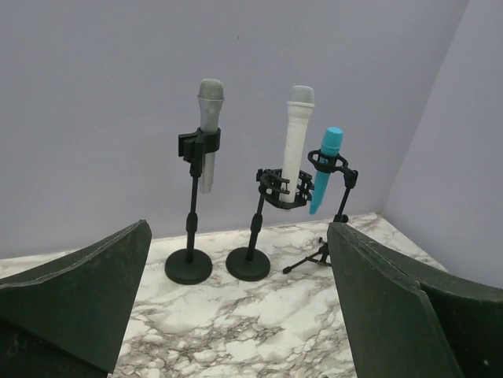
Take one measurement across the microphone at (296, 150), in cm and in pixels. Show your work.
Actual size: about 21.3 cm
Opposite edges: (292, 202), (302, 86)
Size in pixels = sqrt((302 - 292)^2 + (202 - 86)^2) = 116 px
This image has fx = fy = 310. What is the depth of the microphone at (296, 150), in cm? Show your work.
Distance = focal length * actual size / size in pixels = 310 * 21.3 / 116 = 56.9 cm
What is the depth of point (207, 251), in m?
0.786
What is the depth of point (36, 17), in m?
0.500
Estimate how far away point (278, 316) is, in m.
0.645
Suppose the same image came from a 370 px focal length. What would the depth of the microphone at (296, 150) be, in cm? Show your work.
Distance = focal length * actual size / size in pixels = 370 * 21.3 / 116 = 67.9 cm
